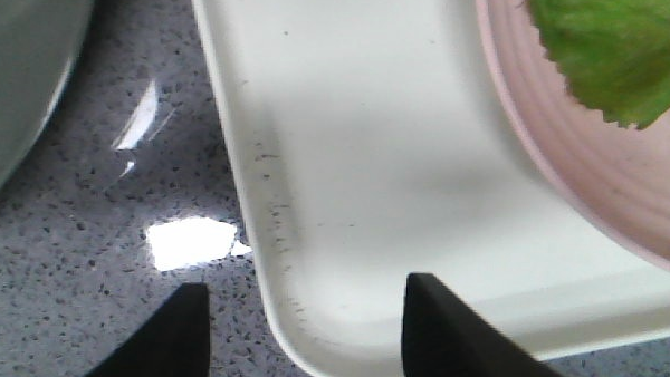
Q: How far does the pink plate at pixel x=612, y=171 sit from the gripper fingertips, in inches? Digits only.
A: 4.8
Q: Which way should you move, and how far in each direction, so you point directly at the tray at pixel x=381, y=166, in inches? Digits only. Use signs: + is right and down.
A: (+1.1, -0.3)
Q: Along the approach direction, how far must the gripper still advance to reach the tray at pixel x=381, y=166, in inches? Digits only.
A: 2.8
